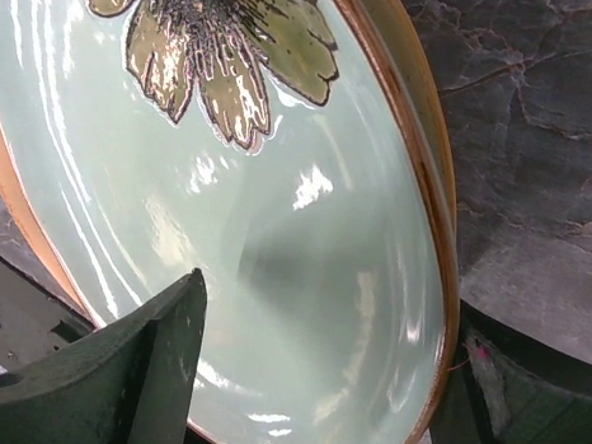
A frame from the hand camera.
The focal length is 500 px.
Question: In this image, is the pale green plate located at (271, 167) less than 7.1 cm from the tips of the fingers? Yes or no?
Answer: Yes

